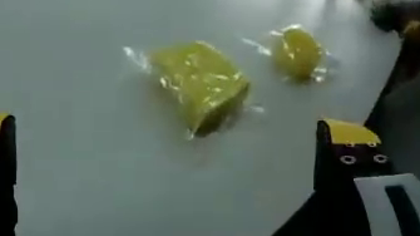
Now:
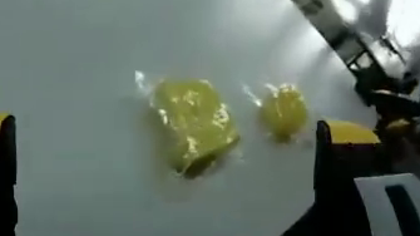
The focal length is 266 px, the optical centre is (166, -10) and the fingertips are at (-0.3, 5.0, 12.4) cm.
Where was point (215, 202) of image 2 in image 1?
[239, 155]
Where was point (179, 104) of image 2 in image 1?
[175, 67]
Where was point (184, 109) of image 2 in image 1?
[182, 70]
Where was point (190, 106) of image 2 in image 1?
[187, 66]
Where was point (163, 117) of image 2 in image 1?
[162, 82]
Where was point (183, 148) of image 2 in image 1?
[190, 107]
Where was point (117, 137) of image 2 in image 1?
[123, 113]
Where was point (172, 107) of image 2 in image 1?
[168, 70]
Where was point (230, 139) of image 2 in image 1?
[239, 89]
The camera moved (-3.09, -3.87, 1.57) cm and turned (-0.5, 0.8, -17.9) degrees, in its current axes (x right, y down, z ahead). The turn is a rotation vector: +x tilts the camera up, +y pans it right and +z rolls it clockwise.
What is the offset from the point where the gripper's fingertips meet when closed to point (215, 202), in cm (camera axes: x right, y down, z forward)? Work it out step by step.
Match in image 1: (239, 155)
Lens distortion: too large to triangulate
Estimated depth ≈ 20.2 cm
Right of the camera ≈ 4.9 cm
Down from the camera ≈ 21.5 cm
From the fingertips = (right, down, depth) − fingertips = (4.9, 21.5, 20.2) − (-0.3, 5.0, 12.4) = (5.2, 16.5, 7.8) cm
Between the fingers? no
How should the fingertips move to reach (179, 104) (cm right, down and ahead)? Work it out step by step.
Match in image 1: (175, 67)
Lens distortion: too large to triangulate
Estimated depth ≈ 25.0 cm
Right of the camera ≈ 1.4 cm
Down from the camera ≈ 11.5 cm
From the fingertips = (right, down, depth) − fingertips = (1.4, 11.5, 25.0) − (-0.3, 5.0, 12.4) = (1.7, 6.5, 12.6) cm
Between the fingers? no
